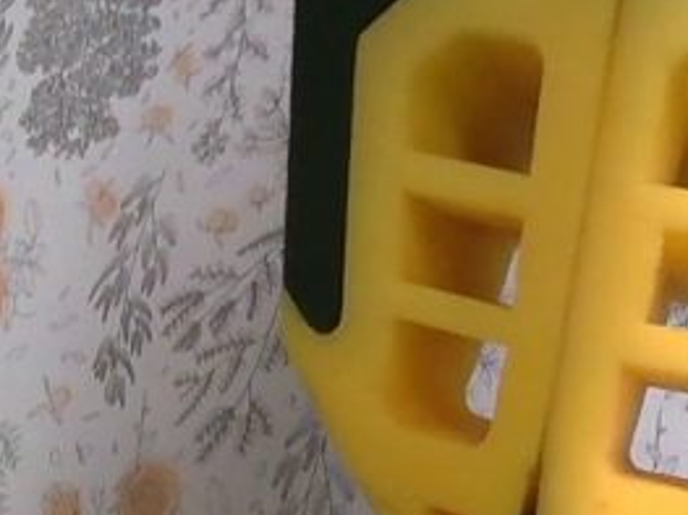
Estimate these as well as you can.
Measure the straight-line distance from point (440, 448) to point (142, 461).
(a) 13.5 inches (b) 62.5 inches (c) 134.6 inches (d) 29.0 inches
a
Please tell me the depth of point (440, 448) as seen from the camera.
(a) 3.4 inches (b) 6.8 inches
a
How far is point (134, 362) from where the picture was taken?
(a) 34.4 inches (b) 17.0 inches
b
For the log: distance between point (27, 356) and point (134, 362)?
(a) 2.1 inches (b) 1.0 inches (c) 4.6 inches
a
Taking point (608, 108) as the reference, how far behind it is point (27, 356) in depth?
(a) 7.2 inches (b) 3.4 inches (c) 14.9 inches
c
How far does point (147, 121) lie from the point of view of this shot?
(a) 19.2 inches (b) 39.7 inches
a
From point (608, 108), how far is point (147, 121)?
(a) 16.8 inches (b) 34.2 inches
a
Point (270, 503) — depth?
(a) 15.0 inches (b) 8.3 inches
a
